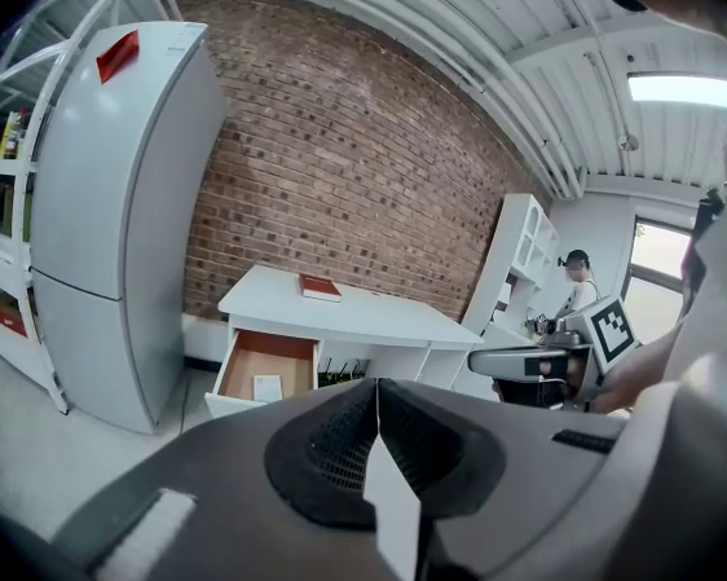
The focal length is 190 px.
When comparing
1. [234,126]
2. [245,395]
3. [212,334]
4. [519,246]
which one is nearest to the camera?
[245,395]

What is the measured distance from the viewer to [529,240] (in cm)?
138.8

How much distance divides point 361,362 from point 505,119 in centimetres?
240.8

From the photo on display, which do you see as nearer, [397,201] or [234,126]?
[234,126]

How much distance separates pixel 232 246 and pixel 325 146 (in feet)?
2.519

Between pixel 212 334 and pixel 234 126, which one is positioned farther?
pixel 212 334

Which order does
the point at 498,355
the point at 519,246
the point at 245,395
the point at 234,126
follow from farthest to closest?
the point at 519,246 > the point at 234,126 > the point at 245,395 > the point at 498,355

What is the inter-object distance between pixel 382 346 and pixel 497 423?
127.5 cm

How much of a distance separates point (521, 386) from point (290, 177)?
1.220m

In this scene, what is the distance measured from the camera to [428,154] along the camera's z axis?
1.166m

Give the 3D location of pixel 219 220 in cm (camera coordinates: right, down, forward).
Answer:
(-78.3, -36.9, 89.0)

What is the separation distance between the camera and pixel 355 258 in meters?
1.234

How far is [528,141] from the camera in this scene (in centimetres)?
126.0

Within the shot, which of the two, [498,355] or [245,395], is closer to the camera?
[498,355]

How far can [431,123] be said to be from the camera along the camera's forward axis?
1.090 m

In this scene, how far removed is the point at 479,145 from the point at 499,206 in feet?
2.020

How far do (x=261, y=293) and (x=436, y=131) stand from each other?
1.547 m

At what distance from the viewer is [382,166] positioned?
3.594 feet

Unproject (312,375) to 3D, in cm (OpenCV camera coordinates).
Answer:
(-18.0, 30.0, 64.8)

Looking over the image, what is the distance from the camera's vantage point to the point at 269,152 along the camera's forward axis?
34.03 inches

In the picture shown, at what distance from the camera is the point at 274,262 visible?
1.069 metres

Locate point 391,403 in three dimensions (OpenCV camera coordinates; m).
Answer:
(0.014, 0.059, 0.093)

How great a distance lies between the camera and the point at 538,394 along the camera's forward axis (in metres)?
0.170
